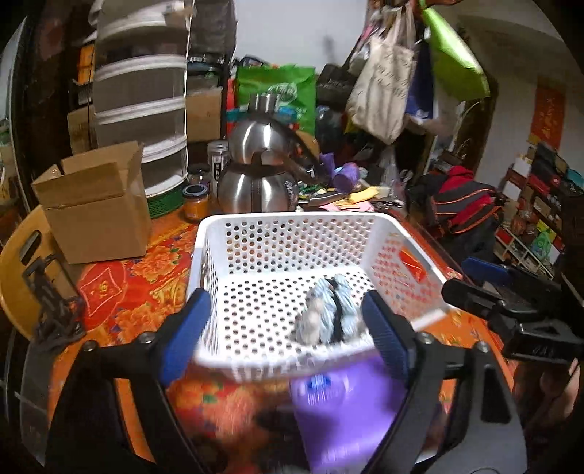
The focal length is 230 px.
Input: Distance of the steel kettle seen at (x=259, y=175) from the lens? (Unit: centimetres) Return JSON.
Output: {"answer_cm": 38.6}
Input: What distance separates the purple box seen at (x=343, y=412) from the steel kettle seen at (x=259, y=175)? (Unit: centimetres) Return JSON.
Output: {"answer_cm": 36.4}
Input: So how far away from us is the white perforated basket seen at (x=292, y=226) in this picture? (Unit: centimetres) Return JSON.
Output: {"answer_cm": 33.9}
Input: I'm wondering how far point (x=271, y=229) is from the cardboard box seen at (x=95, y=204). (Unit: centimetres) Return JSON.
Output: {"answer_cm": 30.8}
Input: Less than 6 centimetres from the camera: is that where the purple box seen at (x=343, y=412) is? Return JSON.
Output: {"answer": false}
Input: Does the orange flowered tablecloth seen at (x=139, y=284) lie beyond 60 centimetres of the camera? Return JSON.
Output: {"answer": false}
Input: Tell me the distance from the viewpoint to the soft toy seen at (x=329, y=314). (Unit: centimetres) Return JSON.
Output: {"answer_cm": 27.4}
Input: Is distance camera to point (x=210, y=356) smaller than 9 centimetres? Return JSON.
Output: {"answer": false}
